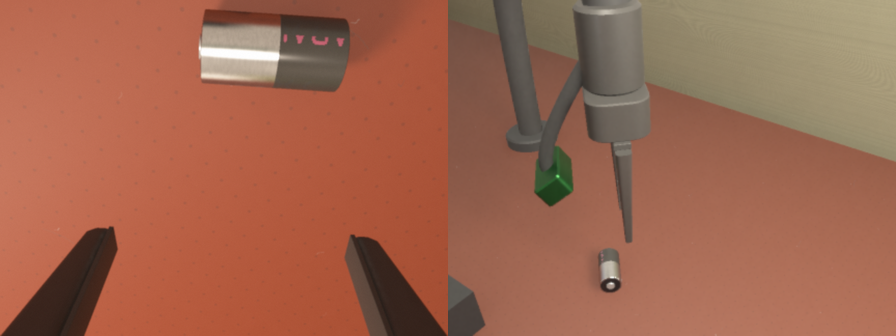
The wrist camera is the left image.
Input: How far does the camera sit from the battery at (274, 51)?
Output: 12.4 centimetres
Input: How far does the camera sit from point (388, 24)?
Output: 14.3 centimetres
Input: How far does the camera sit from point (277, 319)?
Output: 23.6 centimetres
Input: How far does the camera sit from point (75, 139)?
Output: 17.4 centimetres
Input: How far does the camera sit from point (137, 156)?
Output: 17.7 centimetres
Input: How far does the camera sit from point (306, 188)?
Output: 18.3 centimetres
